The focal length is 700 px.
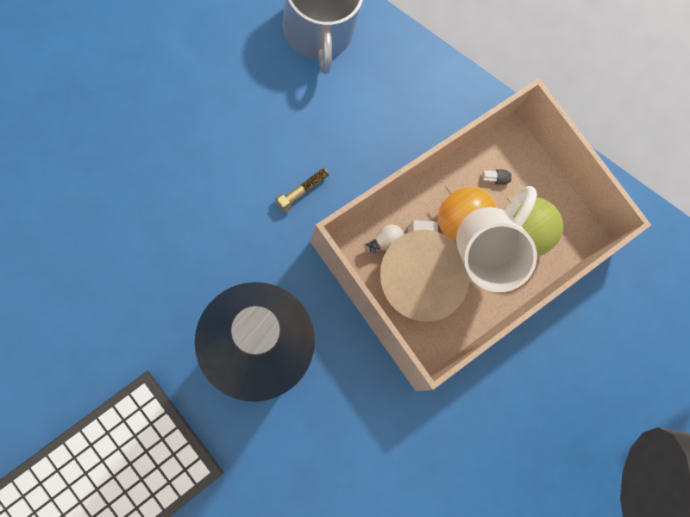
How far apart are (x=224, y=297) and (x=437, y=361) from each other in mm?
329

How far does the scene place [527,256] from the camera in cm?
68.3

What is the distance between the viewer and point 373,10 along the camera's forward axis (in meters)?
0.841

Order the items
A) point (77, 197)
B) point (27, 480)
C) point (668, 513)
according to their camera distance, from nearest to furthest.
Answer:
point (668, 513), point (27, 480), point (77, 197)

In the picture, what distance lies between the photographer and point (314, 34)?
76.7cm

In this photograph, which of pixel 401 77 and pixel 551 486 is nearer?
pixel 551 486

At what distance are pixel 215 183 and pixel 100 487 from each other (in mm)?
333

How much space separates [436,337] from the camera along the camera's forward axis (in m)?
0.767

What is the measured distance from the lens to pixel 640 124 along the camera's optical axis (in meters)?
1.321

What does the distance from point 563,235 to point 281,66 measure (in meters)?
0.382

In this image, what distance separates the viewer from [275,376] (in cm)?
48.6

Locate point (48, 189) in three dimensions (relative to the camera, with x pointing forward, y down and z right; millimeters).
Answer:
(748, -74, -317)

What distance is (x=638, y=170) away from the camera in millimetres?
1442

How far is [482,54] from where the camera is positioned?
4.716 feet

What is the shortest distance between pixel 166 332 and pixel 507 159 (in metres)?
0.434

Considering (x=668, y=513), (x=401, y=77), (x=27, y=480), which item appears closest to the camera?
(x=668, y=513)

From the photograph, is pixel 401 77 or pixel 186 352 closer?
pixel 186 352

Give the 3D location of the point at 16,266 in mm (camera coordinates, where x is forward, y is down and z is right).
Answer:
(728, 9, -342)

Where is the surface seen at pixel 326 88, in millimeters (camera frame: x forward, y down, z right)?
(813, -198, -22)

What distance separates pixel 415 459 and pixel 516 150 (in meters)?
0.374

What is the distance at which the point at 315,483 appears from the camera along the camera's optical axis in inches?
28.44

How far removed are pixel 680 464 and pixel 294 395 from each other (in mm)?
370

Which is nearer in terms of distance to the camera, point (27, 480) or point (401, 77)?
point (27, 480)
